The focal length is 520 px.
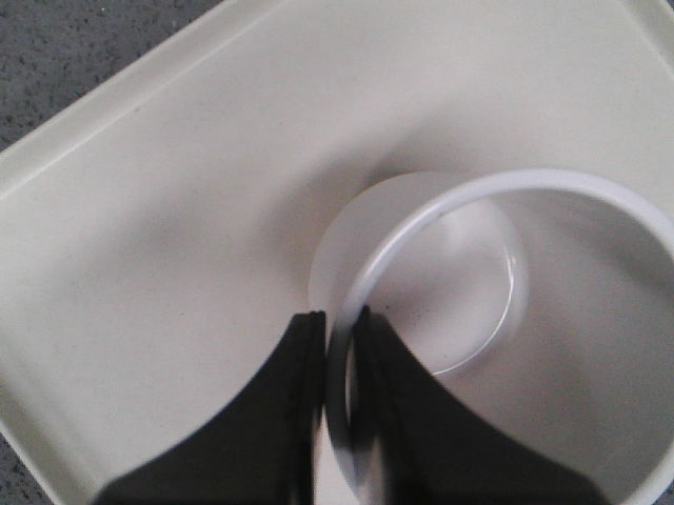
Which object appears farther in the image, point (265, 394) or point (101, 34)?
point (101, 34)

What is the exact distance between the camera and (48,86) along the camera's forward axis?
8.10 inches

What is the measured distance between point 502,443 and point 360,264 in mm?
46

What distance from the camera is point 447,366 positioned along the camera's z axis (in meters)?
0.199

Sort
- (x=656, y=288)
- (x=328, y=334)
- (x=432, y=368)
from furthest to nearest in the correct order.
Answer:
(x=432, y=368) → (x=656, y=288) → (x=328, y=334)

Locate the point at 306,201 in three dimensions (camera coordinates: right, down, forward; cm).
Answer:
(-1.3, -1.1, 21.0)

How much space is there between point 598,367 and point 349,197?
10.7 cm

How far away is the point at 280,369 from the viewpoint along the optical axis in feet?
0.300

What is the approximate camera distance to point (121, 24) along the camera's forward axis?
0.686ft

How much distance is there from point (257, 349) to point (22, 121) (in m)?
0.129

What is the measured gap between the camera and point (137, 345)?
20.1cm

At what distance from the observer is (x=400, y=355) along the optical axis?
0.096 meters

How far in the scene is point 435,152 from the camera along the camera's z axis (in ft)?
0.703

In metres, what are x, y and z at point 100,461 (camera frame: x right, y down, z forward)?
(-0.090, 0.088, 0.197)

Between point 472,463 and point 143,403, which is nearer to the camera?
point 472,463

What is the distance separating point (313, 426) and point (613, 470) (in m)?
0.091

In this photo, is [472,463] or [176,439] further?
[176,439]

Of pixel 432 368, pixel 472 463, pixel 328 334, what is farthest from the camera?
pixel 432 368

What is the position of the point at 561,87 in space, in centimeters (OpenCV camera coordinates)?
(9.5, -6.0, 22.0)

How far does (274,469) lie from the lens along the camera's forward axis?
6.1cm

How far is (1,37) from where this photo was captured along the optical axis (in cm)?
20.5

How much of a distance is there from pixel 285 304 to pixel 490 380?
3.22 inches

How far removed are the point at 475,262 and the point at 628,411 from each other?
7.1 centimetres
